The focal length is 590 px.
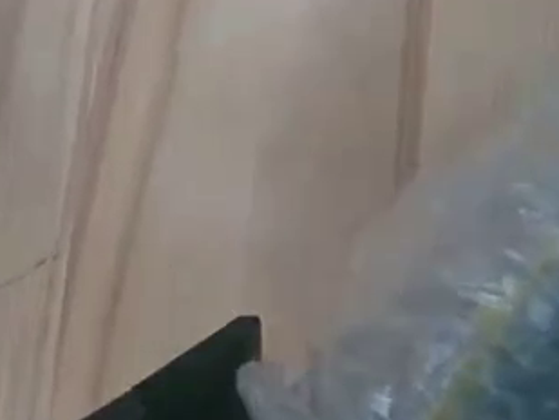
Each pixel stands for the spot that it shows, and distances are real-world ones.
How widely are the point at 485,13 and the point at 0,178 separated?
0.145 metres

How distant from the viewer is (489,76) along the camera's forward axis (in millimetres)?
170

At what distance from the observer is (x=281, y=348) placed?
0.158 metres

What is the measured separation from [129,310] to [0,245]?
0.122ft

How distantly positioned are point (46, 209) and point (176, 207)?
0.111 feet

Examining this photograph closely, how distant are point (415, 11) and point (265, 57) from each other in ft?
0.153

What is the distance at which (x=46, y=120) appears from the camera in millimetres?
161

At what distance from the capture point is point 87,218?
15.9cm

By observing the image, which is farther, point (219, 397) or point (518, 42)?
point (518, 42)

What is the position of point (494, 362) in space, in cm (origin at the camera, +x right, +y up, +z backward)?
(2.9, -2.1, -7.7)

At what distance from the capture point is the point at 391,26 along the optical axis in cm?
17.1

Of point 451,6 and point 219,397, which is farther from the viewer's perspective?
point 451,6

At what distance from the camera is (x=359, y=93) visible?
0.168m

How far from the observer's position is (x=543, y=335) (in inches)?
3.02

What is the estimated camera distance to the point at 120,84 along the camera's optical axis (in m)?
0.164

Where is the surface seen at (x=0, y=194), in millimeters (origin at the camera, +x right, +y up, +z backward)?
(-73, 4, -158)

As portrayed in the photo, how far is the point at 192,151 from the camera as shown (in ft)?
0.536

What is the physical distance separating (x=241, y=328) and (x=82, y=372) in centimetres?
7.7

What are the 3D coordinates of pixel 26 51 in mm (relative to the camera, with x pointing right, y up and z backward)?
(-68, 42, -163)

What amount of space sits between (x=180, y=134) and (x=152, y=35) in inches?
1.13

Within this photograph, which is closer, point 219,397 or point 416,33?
point 219,397
